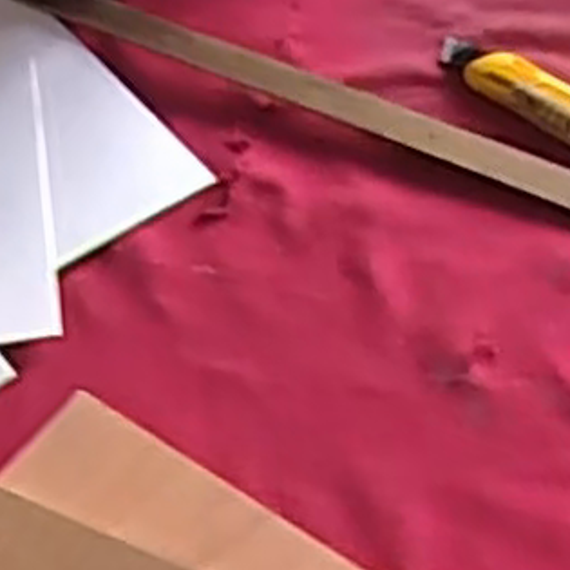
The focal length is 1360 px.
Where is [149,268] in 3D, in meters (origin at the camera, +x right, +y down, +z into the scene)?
(-0.070, -0.009, 0.708)

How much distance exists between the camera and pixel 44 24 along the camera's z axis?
814mm

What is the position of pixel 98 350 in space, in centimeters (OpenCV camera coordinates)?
(-9.2, 3.2, 67.4)

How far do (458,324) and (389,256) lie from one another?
0.183ft

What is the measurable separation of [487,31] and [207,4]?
0.172m

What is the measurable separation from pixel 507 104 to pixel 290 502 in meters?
0.276

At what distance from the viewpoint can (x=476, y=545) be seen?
0.605 m

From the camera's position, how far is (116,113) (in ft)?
2.546

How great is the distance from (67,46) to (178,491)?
309 mm

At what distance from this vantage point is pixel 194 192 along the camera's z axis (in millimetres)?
748

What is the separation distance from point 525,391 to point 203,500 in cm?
16.2

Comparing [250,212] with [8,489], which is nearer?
[8,489]

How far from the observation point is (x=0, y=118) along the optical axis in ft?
2.561

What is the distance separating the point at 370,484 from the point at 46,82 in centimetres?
31.6

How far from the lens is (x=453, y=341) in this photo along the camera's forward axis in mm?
668

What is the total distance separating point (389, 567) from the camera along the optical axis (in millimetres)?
599

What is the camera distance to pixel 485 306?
0.679 m

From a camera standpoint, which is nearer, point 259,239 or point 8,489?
point 8,489

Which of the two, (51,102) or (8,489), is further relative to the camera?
(51,102)

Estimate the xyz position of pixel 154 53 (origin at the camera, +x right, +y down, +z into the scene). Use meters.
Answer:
(-0.076, -0.136, 0.795)

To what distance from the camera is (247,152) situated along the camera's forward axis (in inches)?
29.64
